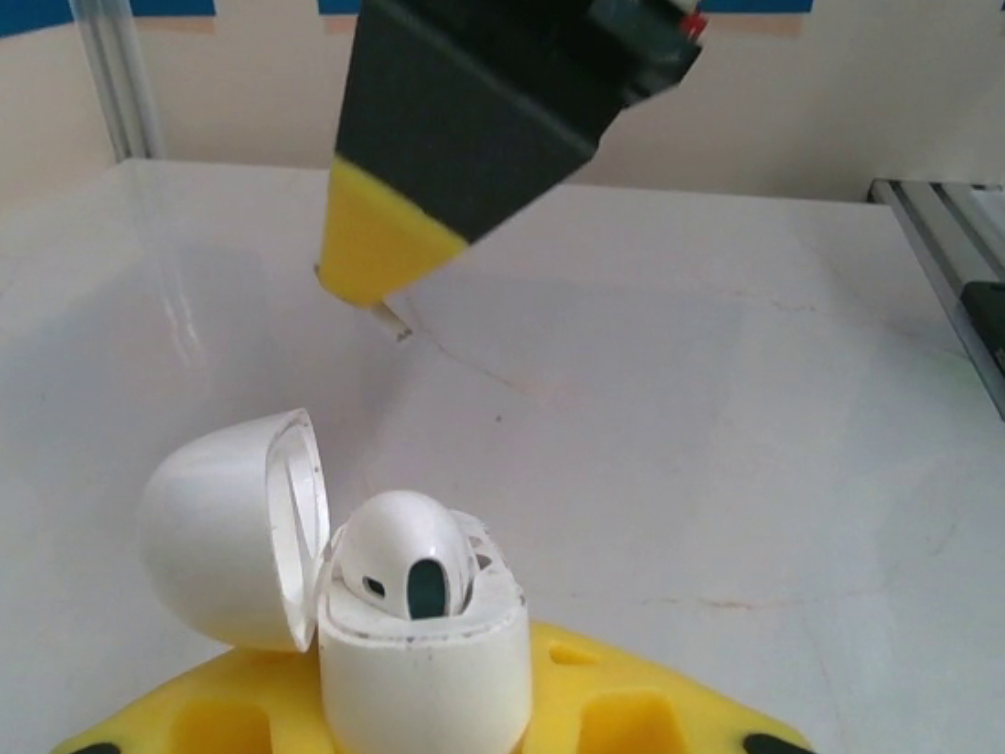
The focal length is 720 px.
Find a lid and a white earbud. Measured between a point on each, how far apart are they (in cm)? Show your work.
Lid: at (233, 511), depth ≈ 6.1 cm
White earbud: at (405, 551), depth ≈ 6.5 cm
Difference in the image plane ≈ 1.5 cm
Depth difference = 6.5 - 6.1 = 0.4 cm
Distance = √(difference in the image plane² + depth difference²) = √(1.5² + 0.4²) = 1.6 cm
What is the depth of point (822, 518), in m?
0.28
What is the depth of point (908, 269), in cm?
45.4
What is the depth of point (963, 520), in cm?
27.8
